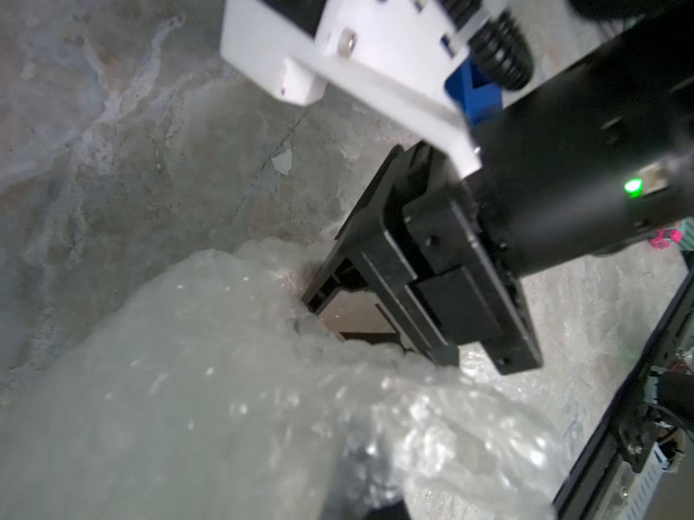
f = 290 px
What is the depth value of the spot at (669, 337)? Reply in plain English. It's about 39.5 cm away.
Compute the depth of the spot at (286, 20) in camera coordinates. Reply in plain English. Close to 8.7 cm.
In three-dimensional space, how far apart are the spot at (450, 316) and the spot at (646, 441)? Reply in plain English. About 45.9 cm apart.
depth of the spot at (168, 21)
Reply in plain English. About 21.3 cm.
camera to the spot at (332, 468) longer than camera to the spot at (646, 441)? nope
